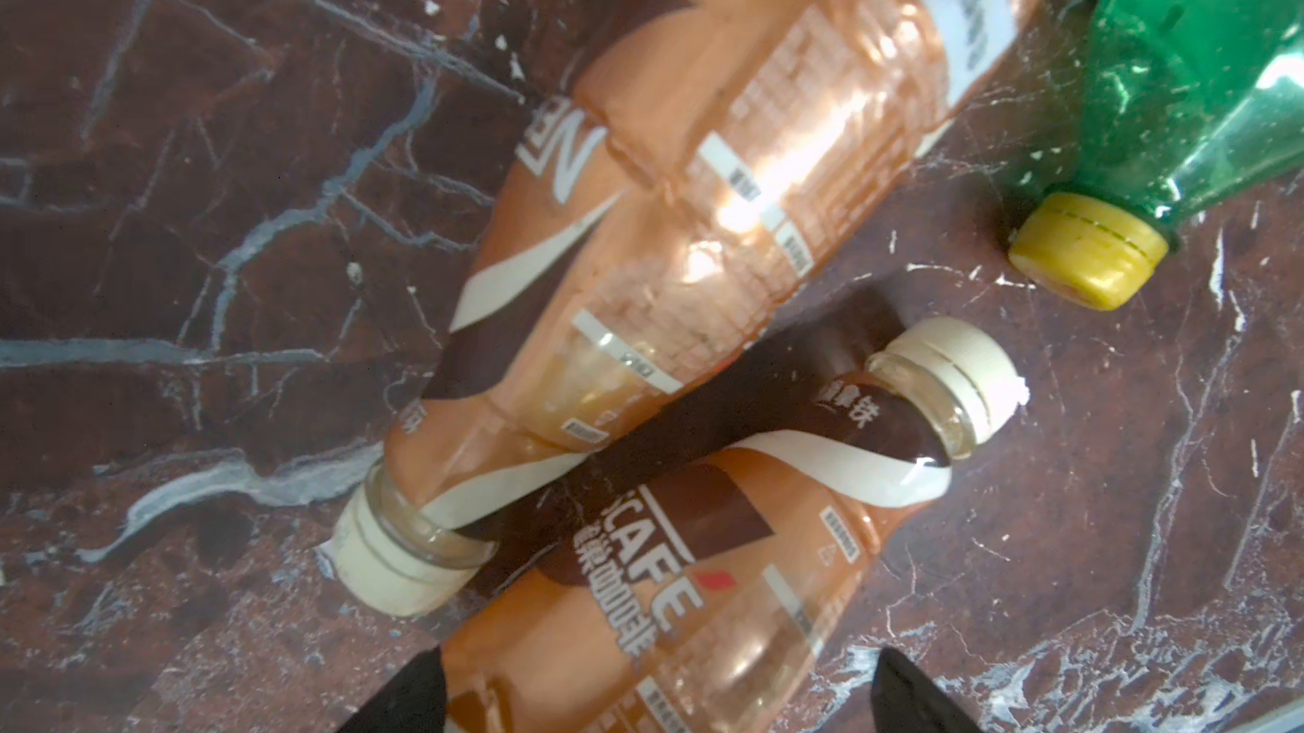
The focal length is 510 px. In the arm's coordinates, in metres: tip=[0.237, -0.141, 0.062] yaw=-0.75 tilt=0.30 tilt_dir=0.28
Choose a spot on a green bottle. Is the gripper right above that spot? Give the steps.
Green bottle: pixel (1235, 45)
Where the gripper would land: (654, 685)
Gap right in the picture ≈ 0.125 m
Gap up in the picture ≈ 0.114 m
Picture right, in the arm's axes = (cos(yaw), sin(yaw)) = (cos(-0.75), sin(-0.75)) = (0.732, -0.682)
Picture up, in the arm's axes = (-sin(yaw), cos(yaw)) = (0.682, 0.732)
Move = gap right × picture right + gap up × picture up = 0.125 × (0.732, -0.682) + 0.114 × (0.682, 0.732) = (0.169, -0.002) m
Target = tip + move = (0.237, -0.141) + (0.169, -0.002) = (0.406, -0.143) m
Length of the move = √(0.169² + (-0.002)²) = 0.169 m
Lined up (within 0.02 m)? 0.169 ≥ 0.02, so no
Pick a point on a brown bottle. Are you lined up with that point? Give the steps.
Brown bottle: pixel (779, 70)
Where the gripper would land: (654, 685)
Gap right in the picture ≈ 0.016 m
Gap up in the picture ≈ 0.096 m
Picture right, in the arm's axes = (cos(yaw), sin(yaw)) = (cos(-0.75), sin(-0.75)) = (0.732, -0.682)
Picture up, in the arm's axes = (-sin(yaw), cos(yaw)) = (0.682, 0.732)
Move = gap right × picture right + gap up × picture up = 0.016 × (0.732, -0.682) + 0.096 × (0.682, 0.732) = (0.077, 0.059) m
Target = tip + move = (0.237, -0.141) + (0.077, 0.059) = (0.314, -0.082) m
Length of the move = √(0.077² + 0.059²) = 0.097 m
Lined up (within 0.02 m)? 0.097 ≥ 0.02, so no
